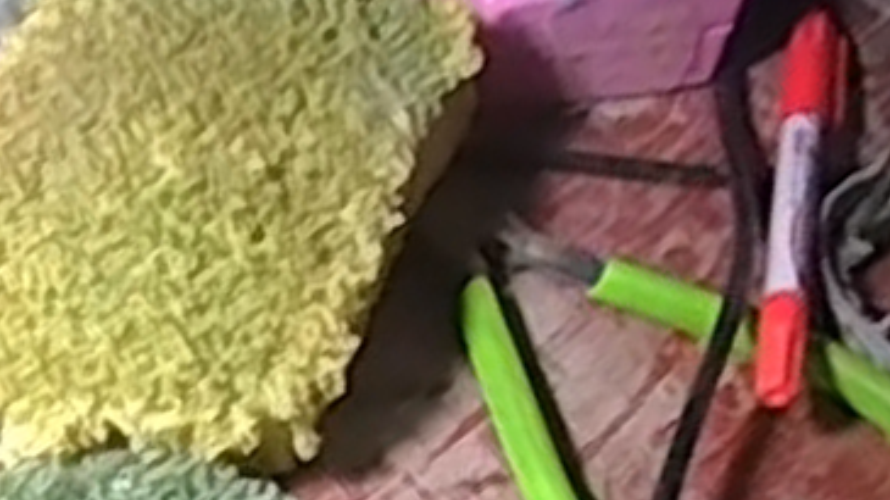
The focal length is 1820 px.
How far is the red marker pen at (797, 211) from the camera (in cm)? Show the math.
Opposite edges: (820, 9), (779, 410)
Physical size across the view ≈ 9.2 cm
Apparent size = √((820 - 779)² + (410 - 9)²) = 403 px
Depth = focal length × physical size / apparent size = 1820 × 9.2 / 403 = 41.5 cm
